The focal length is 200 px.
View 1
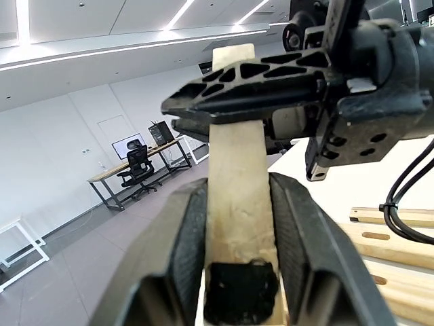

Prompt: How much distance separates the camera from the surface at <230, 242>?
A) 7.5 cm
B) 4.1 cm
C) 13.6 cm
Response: A) 7.5 cm

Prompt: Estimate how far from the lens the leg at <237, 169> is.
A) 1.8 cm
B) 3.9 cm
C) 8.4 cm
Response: C) 8.4 cm

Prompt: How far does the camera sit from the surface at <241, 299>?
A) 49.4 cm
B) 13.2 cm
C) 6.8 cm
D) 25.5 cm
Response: C) 6.8 cm

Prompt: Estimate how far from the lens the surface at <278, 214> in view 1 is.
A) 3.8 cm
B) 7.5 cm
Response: B) 7.5 cm

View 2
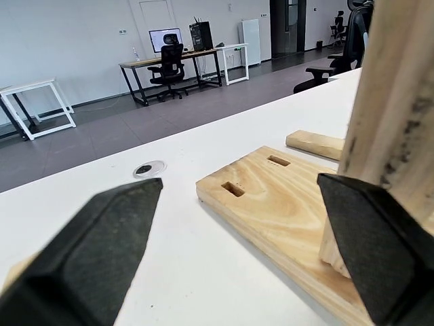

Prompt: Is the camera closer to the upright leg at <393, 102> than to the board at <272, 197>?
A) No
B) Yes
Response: B) Yes

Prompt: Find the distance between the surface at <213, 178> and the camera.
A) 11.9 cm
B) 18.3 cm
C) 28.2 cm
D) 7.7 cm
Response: C) 28.2 cm

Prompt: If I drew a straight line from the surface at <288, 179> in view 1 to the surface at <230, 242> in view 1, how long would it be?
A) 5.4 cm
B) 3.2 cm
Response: B) 3.2 cm

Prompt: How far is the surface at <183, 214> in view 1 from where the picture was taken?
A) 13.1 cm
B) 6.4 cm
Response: B) 6.4 cm

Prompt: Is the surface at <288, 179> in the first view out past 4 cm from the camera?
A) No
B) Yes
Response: B) Yes

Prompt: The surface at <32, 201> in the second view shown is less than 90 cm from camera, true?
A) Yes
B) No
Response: A) Yes

